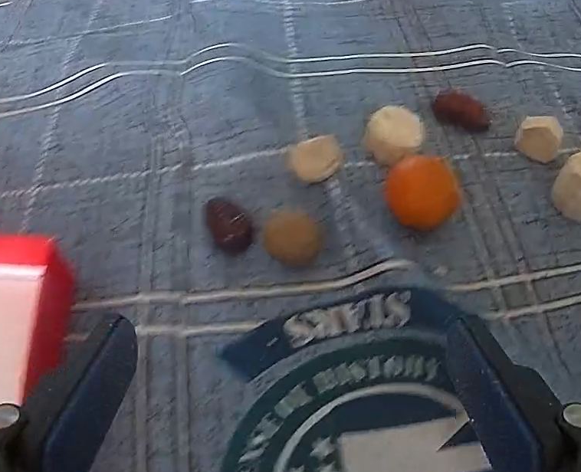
range to pixel (27, 369) ... 5.5 inches
camera depth of pixel (203, 273) ... 7.6 inches
pixel (213, 208) camera range ... 7.8 inches
camera proximity pixel (556, 1) vs pixel (321, 424) ... Pixel (321, 424)
pixel (323, 60) depth value ... 10.6 inches
pixel (123, 102) distance from viewpoint ... 10.1 inches
